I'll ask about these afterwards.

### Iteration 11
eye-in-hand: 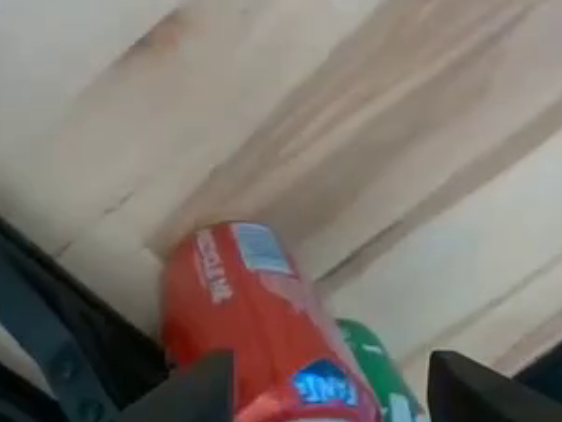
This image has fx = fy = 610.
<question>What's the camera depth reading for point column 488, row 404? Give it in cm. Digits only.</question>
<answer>7.8</answer>
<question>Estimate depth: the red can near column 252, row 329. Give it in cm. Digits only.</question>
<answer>19.2</answer>
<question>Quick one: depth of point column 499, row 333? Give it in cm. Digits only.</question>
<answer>34.3</answer>
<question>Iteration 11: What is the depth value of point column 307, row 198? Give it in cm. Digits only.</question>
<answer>27.4</answer>

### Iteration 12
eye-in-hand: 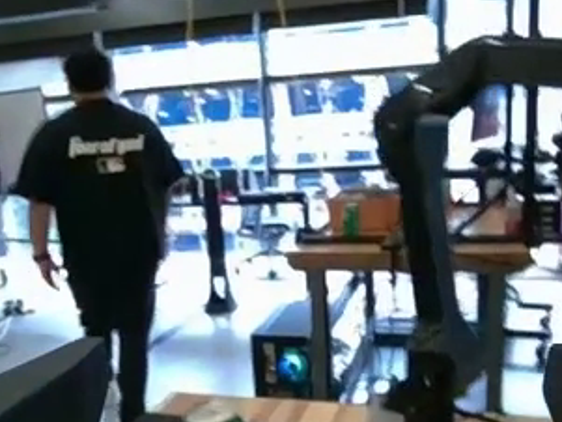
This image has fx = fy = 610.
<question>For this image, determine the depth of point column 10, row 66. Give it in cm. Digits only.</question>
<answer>538.3</answer>
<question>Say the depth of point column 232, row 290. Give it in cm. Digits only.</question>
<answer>492.6</answer>

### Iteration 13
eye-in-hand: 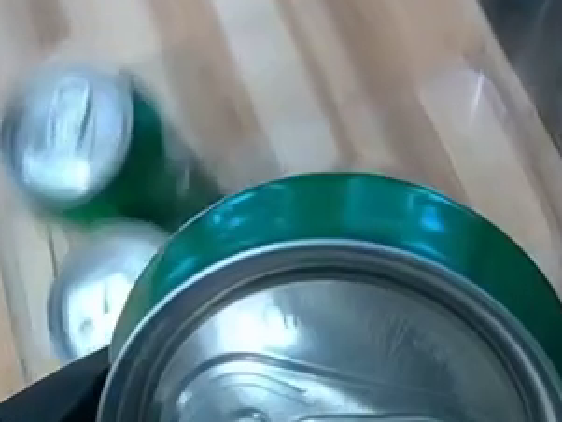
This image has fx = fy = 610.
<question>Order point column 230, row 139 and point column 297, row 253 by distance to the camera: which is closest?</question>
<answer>point column 297, row 253</answer>
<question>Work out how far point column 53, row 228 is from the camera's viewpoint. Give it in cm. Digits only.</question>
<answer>36.0</answer>
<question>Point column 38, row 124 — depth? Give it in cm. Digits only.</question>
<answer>23.4</answer>

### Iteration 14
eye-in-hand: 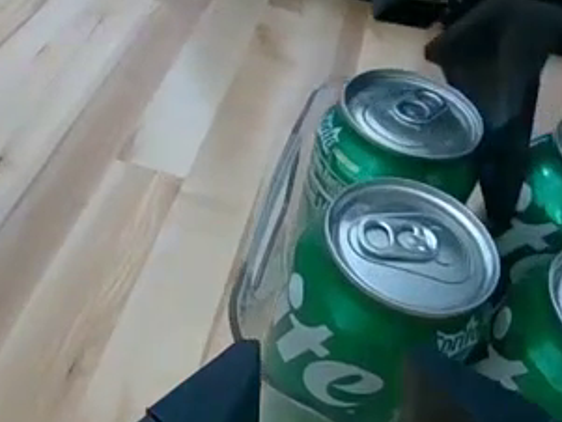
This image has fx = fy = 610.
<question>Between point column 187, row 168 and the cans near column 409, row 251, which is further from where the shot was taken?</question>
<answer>point column 187, row 168</answer>
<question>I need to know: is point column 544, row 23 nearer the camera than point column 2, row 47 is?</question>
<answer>yes</answer>
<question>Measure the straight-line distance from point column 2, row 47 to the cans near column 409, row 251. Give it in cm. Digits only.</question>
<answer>36.1</answer>
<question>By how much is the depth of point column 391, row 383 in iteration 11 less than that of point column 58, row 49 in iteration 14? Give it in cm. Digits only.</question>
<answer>18.0</answer>
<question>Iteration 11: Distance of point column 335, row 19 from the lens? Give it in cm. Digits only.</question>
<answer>24.0</answer>
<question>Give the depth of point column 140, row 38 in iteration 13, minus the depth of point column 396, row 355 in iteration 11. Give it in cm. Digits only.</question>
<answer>5.8</answer>
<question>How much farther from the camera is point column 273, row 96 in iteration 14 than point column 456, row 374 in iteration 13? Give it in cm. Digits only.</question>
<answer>37.7</answer>
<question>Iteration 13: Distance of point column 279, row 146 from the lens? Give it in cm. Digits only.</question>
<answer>35.6</answer>
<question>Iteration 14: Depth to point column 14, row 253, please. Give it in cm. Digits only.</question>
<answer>30.7</answer>
